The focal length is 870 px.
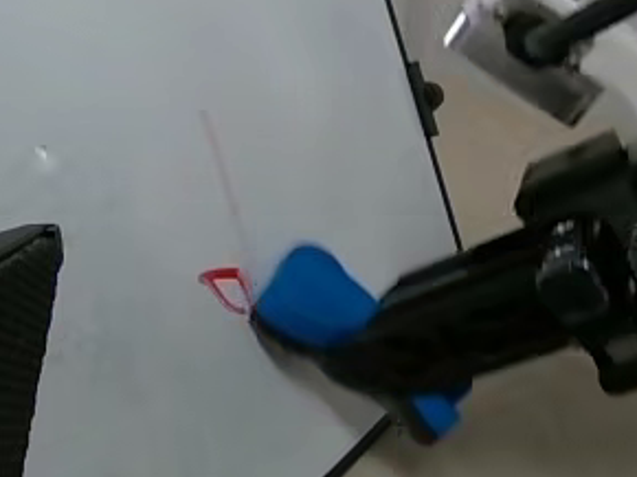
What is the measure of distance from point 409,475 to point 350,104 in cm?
13.7

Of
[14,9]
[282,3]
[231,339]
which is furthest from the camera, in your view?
[282,3]

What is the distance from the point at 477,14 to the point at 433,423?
126mm

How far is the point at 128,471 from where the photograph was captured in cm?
21.9

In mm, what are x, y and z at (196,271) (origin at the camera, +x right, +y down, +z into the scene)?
(-35, 9, 248)

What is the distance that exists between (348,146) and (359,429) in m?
0.10

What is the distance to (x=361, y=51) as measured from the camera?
0.35 metres

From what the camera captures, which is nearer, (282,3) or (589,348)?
(589,348)

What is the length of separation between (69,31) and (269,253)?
93mm

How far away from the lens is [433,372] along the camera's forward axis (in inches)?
9.91

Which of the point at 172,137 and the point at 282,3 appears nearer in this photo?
the point at 172,137

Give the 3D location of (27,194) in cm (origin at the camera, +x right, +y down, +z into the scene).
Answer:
(-7.1, -1.1, 20.8)

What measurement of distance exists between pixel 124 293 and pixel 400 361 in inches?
3.21

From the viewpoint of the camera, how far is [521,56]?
19.7cm

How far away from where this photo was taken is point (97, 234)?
0.22 meters

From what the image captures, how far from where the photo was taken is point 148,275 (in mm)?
234

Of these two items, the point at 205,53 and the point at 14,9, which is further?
the point at 205,53

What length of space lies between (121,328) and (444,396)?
0.327ft

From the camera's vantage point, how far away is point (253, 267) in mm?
269

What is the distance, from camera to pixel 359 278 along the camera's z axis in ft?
1.03

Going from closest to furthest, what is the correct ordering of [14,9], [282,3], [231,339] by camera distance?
[14,9] < [231,339] < [282,3]

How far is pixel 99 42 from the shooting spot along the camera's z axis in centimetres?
23.5

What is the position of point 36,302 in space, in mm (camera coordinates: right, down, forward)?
(-31, 7, 94)
